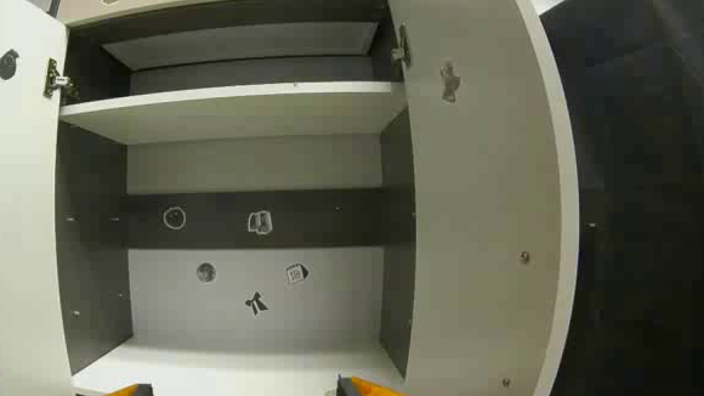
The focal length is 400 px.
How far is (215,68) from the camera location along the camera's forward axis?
28.30 inches

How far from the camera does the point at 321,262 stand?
72.8cm

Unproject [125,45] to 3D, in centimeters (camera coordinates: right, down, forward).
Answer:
(-37.0, -31.2, 53.9)

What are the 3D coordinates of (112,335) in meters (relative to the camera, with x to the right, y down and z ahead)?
(-0.414, 0.286, 0.553)

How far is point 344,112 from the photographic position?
0.583m

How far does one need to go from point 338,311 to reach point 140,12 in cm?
67.8

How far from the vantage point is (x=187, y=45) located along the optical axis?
600 mm

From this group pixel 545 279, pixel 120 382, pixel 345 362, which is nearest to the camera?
pixel 545 279

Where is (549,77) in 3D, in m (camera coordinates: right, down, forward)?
(0.134, -0.086, 0.216)

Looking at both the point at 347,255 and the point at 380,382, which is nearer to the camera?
the point at 380,382

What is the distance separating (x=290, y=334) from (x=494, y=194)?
0.558 metres

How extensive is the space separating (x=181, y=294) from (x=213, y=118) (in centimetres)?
39.7

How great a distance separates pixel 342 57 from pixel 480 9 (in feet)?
1.738

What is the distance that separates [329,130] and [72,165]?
45.1cm

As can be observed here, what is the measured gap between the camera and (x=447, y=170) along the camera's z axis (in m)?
0.388

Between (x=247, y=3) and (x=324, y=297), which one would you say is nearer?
(x=247, y=3)

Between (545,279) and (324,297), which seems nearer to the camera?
(545,279)

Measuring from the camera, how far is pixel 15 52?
29.2 centimetres

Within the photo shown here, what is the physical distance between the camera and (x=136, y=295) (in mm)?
661

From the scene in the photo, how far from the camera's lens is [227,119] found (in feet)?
1.873

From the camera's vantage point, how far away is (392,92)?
0.504 metres

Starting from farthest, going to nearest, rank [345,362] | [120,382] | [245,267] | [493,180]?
[245,267] → [345,362] → [120,382] → [493,180]

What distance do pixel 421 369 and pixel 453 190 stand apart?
23.4 cm
